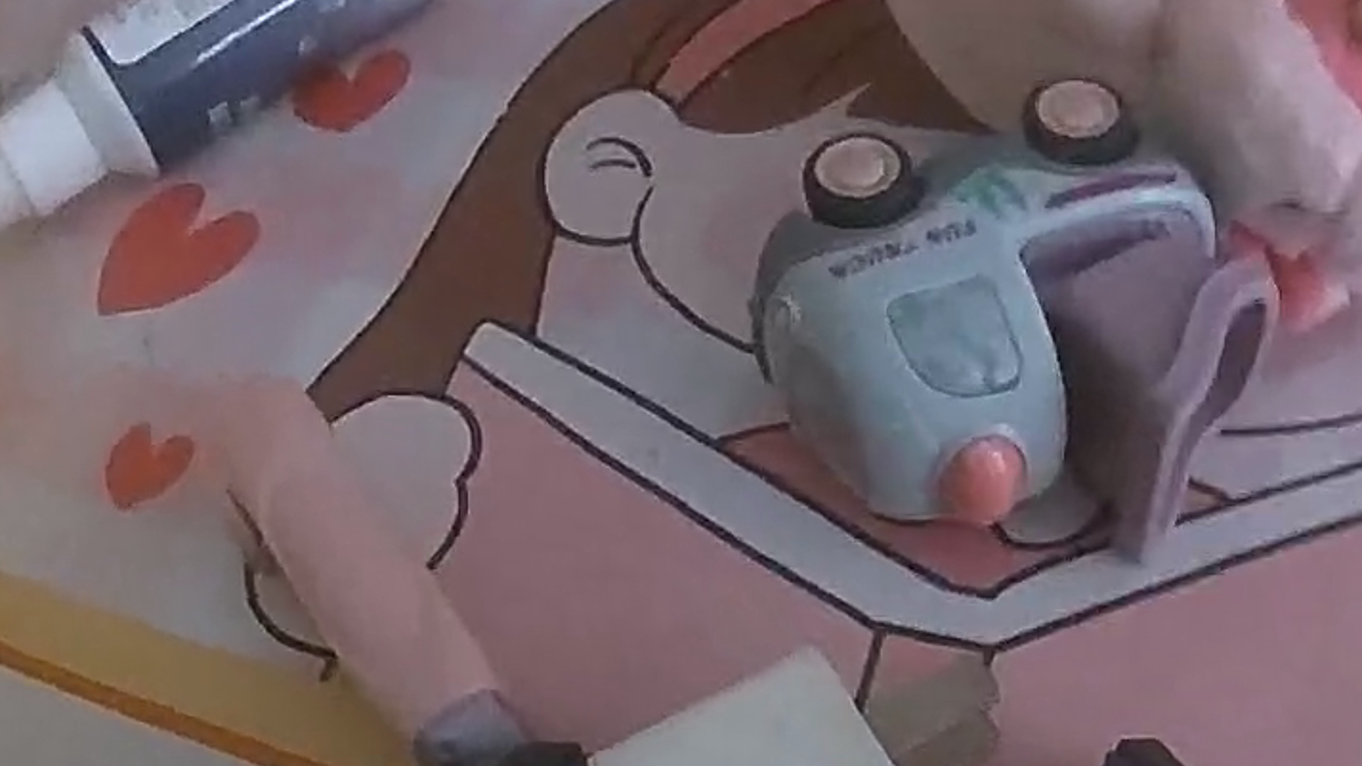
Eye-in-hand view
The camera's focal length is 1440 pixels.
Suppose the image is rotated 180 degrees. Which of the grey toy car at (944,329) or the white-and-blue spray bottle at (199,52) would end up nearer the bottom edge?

the white-and-blue spray bottle

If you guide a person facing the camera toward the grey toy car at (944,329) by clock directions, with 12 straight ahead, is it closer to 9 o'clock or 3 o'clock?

9 o'clock

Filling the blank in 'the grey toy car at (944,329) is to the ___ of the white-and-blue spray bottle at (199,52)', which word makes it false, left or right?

left

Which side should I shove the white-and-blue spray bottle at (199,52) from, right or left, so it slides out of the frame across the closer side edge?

right

